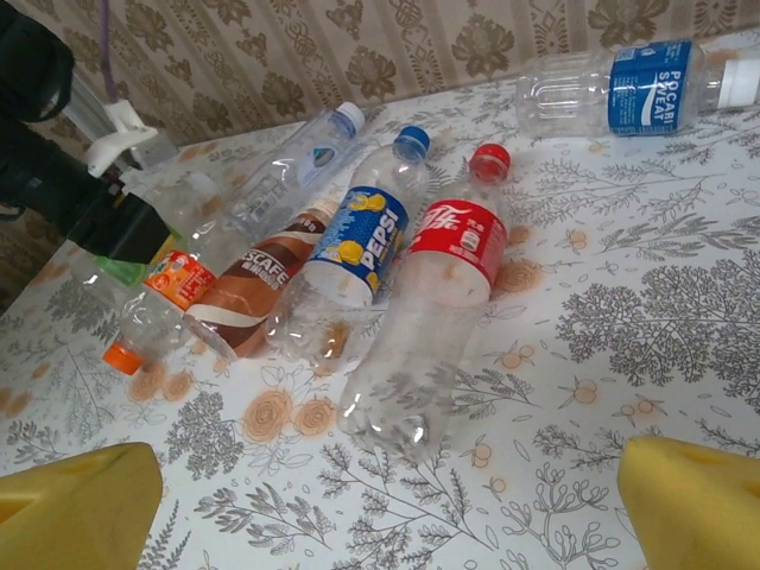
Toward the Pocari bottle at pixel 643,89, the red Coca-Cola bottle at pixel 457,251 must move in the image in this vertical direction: up.
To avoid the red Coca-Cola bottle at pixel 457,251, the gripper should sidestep left.
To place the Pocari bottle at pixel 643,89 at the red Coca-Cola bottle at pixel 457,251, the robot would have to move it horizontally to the left in the image.
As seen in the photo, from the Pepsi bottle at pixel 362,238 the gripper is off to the right.
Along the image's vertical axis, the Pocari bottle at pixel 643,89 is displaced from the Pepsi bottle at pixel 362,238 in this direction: up.
